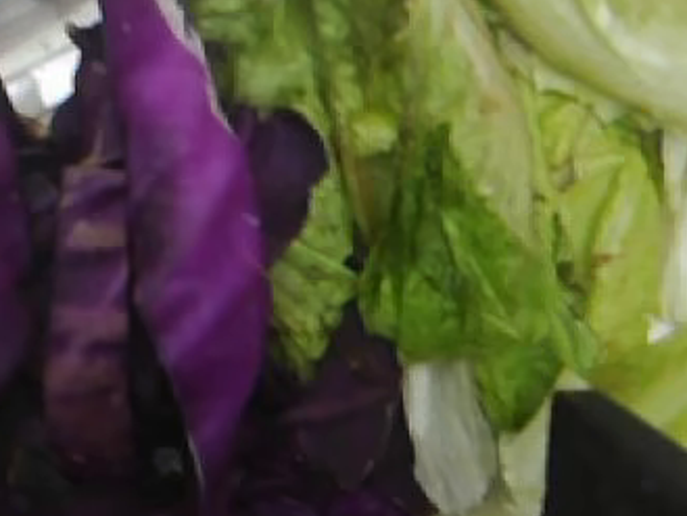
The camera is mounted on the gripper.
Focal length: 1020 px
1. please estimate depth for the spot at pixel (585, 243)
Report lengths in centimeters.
18.4 centimeters.
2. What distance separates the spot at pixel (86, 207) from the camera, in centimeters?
15.8 centimeters.
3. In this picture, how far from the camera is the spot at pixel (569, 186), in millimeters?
186 millimeters.
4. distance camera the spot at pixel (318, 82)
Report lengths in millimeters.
171 millimeters.
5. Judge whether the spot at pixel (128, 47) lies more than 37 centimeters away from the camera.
No.
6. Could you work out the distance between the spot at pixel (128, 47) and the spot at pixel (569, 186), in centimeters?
8.2 centimeters.
